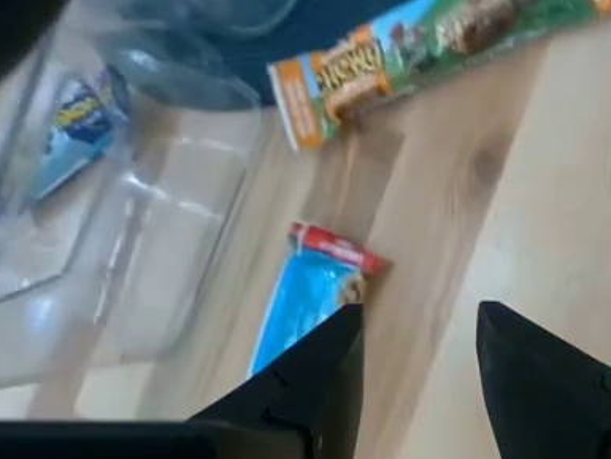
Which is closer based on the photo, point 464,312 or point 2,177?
point 464,312

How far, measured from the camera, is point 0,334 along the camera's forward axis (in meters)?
0.337

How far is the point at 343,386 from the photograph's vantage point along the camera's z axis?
0.078 meters

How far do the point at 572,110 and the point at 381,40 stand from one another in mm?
77

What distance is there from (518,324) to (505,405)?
0.047ft

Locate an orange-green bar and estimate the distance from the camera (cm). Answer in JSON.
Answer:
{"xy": [445, 27], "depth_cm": 18.7}

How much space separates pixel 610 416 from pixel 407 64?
0.164m

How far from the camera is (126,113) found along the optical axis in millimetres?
295

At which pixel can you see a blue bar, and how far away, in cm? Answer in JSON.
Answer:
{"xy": [307, 285], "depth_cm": 19.9}

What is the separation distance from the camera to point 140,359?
0.267 m

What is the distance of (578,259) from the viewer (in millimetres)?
161

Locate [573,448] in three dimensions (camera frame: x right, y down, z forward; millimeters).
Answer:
(34, 28, 60)

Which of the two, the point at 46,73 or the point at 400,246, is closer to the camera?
the point at 400,246

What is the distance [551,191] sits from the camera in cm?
17.0

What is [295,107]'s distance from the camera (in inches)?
8.80

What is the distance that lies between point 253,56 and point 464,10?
0.370 feet

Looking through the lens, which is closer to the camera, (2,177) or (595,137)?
(595,137)

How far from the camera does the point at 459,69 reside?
194 mm

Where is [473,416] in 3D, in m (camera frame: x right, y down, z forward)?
(0.058, 0.065, 0.171)
